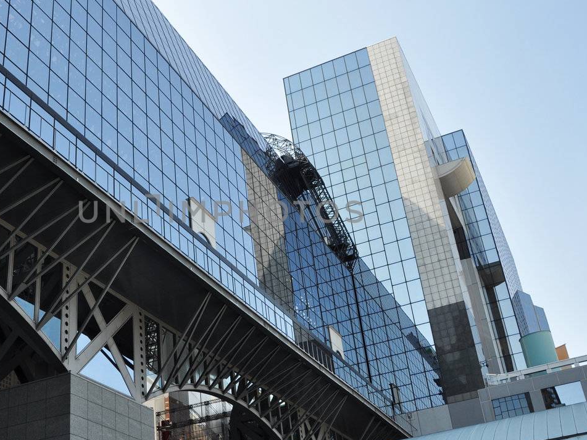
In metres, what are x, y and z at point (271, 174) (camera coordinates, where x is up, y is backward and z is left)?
(3.67, -61.26, 1.76)

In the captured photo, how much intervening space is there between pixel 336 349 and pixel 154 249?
113 feet

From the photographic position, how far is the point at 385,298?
76.1 metres

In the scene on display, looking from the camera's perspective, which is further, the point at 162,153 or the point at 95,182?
the point at 162,153

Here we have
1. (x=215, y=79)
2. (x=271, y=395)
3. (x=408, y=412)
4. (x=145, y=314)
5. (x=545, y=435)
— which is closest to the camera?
(x=545, y=435)

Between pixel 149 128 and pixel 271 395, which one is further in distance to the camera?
pixel 271 395

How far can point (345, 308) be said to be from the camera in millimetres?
69290

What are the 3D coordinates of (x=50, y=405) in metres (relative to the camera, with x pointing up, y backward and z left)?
(-6.42, -25.83, 8.39)

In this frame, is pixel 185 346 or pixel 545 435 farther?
pixel 185 346

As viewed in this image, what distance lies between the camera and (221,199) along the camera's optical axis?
47120 mm

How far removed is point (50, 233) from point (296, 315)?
29.8 metres

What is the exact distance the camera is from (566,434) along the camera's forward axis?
25372 mm

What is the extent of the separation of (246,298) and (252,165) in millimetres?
16297

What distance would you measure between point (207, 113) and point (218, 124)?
1.90 meters

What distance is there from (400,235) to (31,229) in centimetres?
5709

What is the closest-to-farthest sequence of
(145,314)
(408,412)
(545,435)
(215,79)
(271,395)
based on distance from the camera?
(545,435) < (145,314) < (271,395) < (215,79) < (408,412)

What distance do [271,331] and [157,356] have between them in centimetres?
698

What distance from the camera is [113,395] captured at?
28.6m

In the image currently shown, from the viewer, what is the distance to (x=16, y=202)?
2469cm

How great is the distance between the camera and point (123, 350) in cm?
3686

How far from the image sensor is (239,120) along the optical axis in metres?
57.6

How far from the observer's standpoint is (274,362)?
43.9m

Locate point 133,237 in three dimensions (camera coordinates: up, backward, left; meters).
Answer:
(-0.68, -29.60, 6.29)
